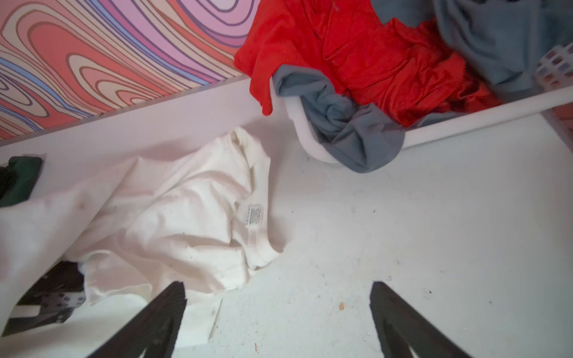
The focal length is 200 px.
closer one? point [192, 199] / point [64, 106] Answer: point [192, 199]
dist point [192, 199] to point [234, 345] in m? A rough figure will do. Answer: 0.17 meters
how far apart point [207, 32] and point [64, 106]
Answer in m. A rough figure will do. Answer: 0.37 meters
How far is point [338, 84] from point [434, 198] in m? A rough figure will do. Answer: 0.19 meters
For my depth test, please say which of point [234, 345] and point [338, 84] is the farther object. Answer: point [338, 84]
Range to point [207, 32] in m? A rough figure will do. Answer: 0.36 meters
